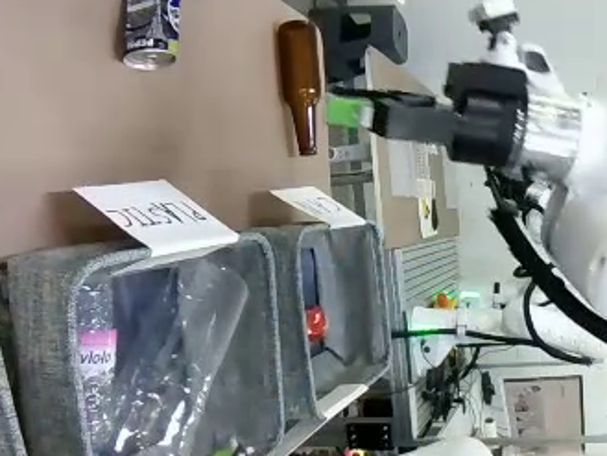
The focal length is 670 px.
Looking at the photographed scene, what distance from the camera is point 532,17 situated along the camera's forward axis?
10.601 feet

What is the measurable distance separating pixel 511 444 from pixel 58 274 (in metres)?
2.535

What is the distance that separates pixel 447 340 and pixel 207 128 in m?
1.406

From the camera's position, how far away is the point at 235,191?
814 millimetres

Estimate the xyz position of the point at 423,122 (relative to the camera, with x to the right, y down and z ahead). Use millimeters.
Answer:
(96, -86, 533)

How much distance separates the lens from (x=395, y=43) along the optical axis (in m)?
3.020

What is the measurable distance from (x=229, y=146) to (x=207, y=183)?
73mm

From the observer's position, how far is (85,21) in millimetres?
576

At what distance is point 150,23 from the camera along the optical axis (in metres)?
0.607

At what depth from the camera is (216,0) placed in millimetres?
798

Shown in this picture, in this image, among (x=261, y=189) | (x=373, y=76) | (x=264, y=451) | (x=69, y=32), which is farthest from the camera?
(x=373, y=76)

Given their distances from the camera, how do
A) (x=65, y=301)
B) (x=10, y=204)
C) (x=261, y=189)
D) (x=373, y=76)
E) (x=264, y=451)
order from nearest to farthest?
1. (x=65, y=301)
2. (x=10, y=204)
3. (x=264, y=451)
4. (x=261, y=189)
5. (x=373, y=76)

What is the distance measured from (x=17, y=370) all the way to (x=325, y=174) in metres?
0.718

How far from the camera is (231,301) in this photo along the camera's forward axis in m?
0.675

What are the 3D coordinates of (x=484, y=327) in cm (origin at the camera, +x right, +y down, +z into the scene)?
(59.2, 32.3, 212.3)

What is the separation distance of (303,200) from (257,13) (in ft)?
0.882

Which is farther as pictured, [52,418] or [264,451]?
[264,451]

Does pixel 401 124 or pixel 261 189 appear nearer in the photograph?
pixel 401 124

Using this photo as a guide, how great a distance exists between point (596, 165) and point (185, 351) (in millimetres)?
432

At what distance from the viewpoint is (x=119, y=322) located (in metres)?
0.584

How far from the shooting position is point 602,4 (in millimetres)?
3063

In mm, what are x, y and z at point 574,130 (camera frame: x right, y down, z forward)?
(226, -87, 530)
